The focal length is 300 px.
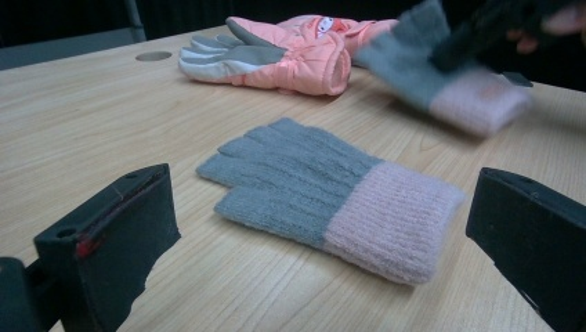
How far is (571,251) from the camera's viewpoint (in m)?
0.06

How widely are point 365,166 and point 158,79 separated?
278 millimetres

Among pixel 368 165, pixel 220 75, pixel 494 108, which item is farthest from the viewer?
pixel 220 75

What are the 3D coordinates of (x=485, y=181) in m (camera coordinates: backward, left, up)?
(-0.085, -0.055, -0.005)

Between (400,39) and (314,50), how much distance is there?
0.281 ft

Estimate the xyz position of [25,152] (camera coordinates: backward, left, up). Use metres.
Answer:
(-0.228, 0.204, 0.010)

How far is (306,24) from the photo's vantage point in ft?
1.33

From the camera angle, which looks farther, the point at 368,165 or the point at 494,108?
the point at 494,108

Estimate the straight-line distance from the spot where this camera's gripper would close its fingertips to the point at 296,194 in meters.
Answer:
0.07

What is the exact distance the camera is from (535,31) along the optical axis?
224 mm

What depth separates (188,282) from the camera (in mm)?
140

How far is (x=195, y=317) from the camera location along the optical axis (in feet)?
0.42

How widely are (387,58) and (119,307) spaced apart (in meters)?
0.30

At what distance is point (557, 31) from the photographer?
0.716ft

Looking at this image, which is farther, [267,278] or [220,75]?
[220,75]

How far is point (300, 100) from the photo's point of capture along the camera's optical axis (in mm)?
307

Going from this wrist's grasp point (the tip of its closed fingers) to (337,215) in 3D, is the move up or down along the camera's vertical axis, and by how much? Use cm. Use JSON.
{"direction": "down", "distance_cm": 1.9}

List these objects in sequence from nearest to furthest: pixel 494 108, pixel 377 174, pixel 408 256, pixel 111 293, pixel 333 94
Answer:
pixel 111 293 → pixel 408 256 → pixel 377 174 → pixel 494 108 → pixel 333 94

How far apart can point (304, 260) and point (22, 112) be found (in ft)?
1.01

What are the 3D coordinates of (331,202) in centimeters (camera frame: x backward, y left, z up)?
(-16.7, -2.2, -2.1)

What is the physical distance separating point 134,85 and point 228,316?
0.998 feet

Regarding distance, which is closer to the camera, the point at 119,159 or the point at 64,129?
the point at 119,159

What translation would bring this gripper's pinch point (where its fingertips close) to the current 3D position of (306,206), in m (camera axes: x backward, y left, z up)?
(-0.055, 0.003, -0.016)

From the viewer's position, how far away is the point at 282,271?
14.5 centimetres

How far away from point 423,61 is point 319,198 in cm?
19.2

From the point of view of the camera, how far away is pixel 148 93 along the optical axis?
0.32 metres

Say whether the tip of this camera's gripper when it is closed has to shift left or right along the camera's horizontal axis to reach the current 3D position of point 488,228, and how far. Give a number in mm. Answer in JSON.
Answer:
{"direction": "right", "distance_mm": 45}
